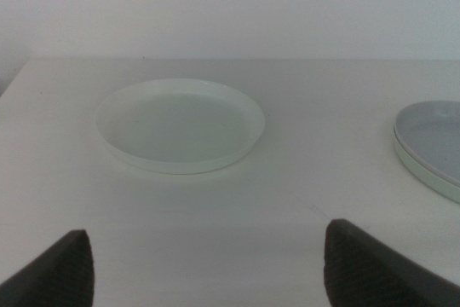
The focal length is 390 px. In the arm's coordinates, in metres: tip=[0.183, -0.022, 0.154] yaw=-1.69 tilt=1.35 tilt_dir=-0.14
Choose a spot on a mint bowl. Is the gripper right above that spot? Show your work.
Mint bowl: pixel (428, 173)
Where the gripper would land: below the image
Error right in the image ≈ 0.218 m
Error up in the image ≈ 0.205 m
Image right, in the arm's axes = (cos(yaw), sin(yaw)) = (cos(-1.69), sin(-1.69)) = (-0.119, -0.993)
Image up, in the arm's axes = (-sin(yaw), cos(yaw)) = (0.993, -0.119)
Move = error right · image right + error up · image up = 0.218 · (-0.119, -0.993) + 0.205 · (0.993, -0.119) = (0.178, -0.241) m
Target = tip + move = (0.183, -0.022) + (0.178, -0.241) = (0.361, -0.263) m
Length of the move = √(0.178² + (-0.241)²) = 0.300 m
Lined up (within 0.02 m)? 0.300 ≥ 0.02, so no
